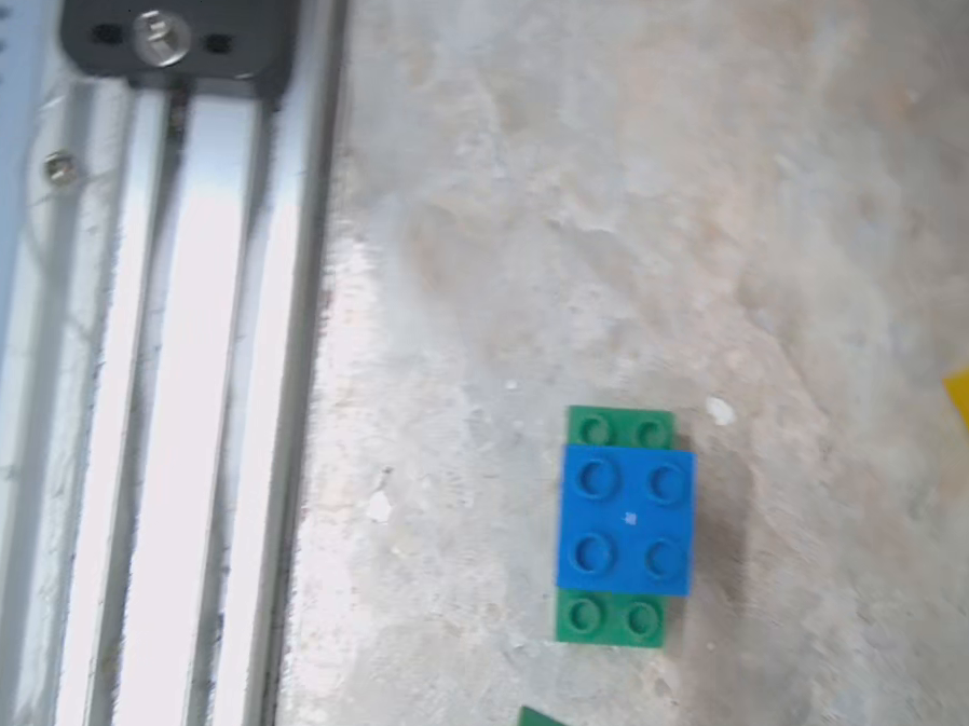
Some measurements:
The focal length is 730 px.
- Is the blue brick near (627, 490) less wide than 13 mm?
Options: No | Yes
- No
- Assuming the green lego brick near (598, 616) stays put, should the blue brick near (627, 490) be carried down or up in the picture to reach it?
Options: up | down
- down
